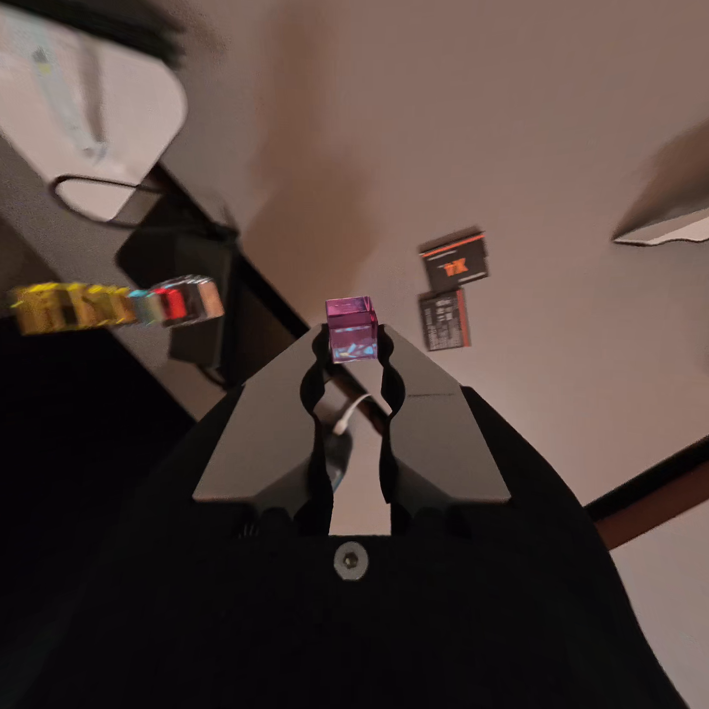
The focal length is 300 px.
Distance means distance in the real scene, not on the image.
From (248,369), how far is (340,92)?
27.8 cm

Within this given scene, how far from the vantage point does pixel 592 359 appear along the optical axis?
28.0 centimetres

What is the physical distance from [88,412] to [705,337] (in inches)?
25.23

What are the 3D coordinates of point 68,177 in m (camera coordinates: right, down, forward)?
(-0.223, -0.138, 0.231)

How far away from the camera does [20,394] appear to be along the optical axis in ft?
1.053

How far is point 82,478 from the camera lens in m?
0.318

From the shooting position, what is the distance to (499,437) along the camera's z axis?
0.254 feet

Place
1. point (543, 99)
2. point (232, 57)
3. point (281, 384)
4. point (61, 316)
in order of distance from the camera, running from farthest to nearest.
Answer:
point (232, 57), point (543, 99), point (61, 316), point (281, 384)

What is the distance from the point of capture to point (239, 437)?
0.255 feet

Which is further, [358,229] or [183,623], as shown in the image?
[358,229]

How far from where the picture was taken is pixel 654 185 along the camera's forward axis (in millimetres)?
248

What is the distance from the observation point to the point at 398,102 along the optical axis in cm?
26.0

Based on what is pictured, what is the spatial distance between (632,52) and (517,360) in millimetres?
256

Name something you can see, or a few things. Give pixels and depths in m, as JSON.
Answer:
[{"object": "grey bench", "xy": [499, 134], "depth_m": 0.255}, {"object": "purple translucent cube", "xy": [350, 330], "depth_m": 0.144}]

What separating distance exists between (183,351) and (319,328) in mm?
245

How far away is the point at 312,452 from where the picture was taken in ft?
0.242

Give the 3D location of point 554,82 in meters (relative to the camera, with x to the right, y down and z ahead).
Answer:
(0.163, -0.222, 0.243)

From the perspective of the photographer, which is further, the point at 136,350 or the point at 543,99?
the point at 136,350
